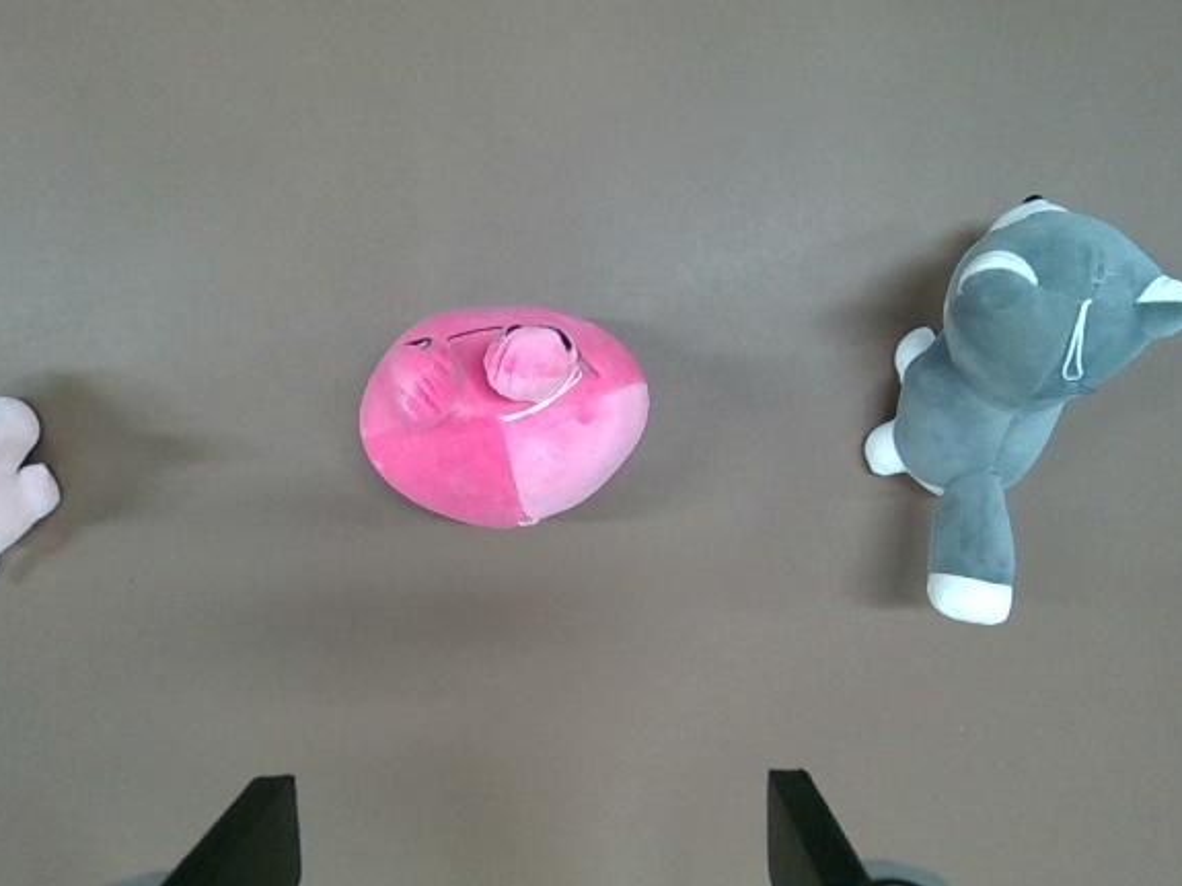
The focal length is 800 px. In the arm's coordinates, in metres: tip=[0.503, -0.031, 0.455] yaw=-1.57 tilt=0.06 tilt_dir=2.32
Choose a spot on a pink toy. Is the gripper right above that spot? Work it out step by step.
Pink toy: at (502, 416)
Spot straight below the gripper: (588, 498)
Error right in the image ≈ -0.047 m
Error up in the image ≈ 0.060 m
Image right, in the arm's axes = (cos(yaw), sin(yaw)) = (cos(-1.57), sin(-1.57)) = (0.001, -1.000)
Image up, in the arm's axes = (-sin(yaw), cos(yaw)) = (1.000, 0.001)
Move = error right × image right + error up × image up = -0.047 × (0.001, -1.000) + 0.060 × (1.000, 0.001) = (0.060, 0.047) m
New position = tip + move = (0.503, -0.031) + (0.060, 0.047) = (0.563, 0.016) m
Distance to move = √(0.060² + 0.047²) = 0.076 m
Lined up (within 0.02 m)? 0.076 ≥ 0.02, so no
